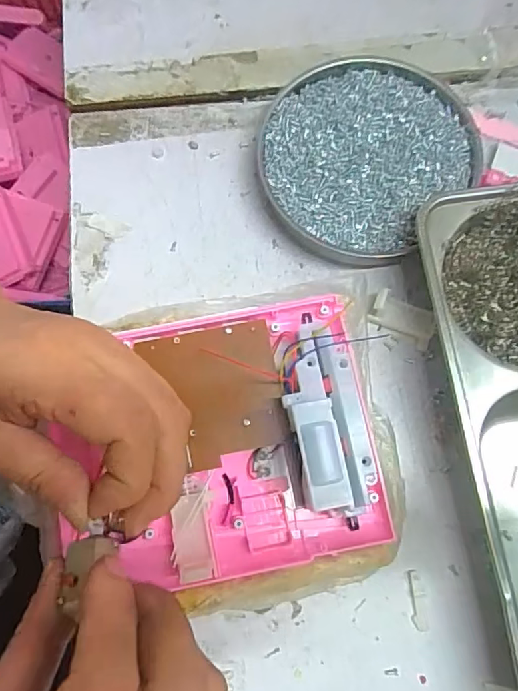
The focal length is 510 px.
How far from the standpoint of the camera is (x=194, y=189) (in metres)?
0.345

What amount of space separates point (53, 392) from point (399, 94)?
0.290 m

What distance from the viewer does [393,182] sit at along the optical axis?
330 mm

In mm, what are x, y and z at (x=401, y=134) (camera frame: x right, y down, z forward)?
(90, -134, 336)

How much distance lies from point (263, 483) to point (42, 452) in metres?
0.120

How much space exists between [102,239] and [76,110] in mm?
97

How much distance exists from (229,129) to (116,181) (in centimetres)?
8.6

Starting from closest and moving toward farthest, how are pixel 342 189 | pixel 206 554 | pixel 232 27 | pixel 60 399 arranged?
1. pixel 60 399
2. pixel 206 554
3. pixel 342 189
4. pixel 232 27

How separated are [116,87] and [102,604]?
0.329 meters

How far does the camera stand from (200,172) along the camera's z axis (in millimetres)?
350

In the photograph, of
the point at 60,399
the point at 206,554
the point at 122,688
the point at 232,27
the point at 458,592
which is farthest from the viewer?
the point at 232,27

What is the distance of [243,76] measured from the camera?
14.25 inches

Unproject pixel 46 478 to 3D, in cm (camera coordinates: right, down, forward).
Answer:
(-7.9, 4.9, 18.7)

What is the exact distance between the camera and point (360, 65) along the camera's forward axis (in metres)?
0.347

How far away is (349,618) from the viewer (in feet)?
0.924

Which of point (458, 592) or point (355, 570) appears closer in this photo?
point (355, 570)

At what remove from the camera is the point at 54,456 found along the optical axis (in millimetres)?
190

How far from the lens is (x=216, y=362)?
27.5 cm

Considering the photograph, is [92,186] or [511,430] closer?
[511,430]

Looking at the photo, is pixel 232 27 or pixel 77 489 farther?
pixel 232 27

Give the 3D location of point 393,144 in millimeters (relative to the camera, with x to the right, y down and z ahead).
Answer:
(85, -127, 336)

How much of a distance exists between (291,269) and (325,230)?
32mm

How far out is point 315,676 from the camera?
27.3 cm
